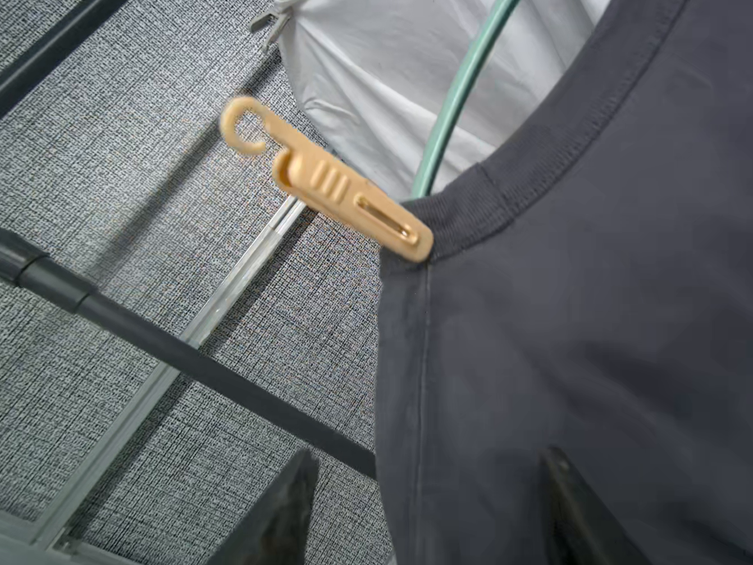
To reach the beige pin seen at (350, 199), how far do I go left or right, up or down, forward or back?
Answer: left by 0.017m, up by 0.056m and forward by 0.028m
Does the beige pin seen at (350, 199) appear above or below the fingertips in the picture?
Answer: above
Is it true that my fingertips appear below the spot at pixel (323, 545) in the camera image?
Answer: no
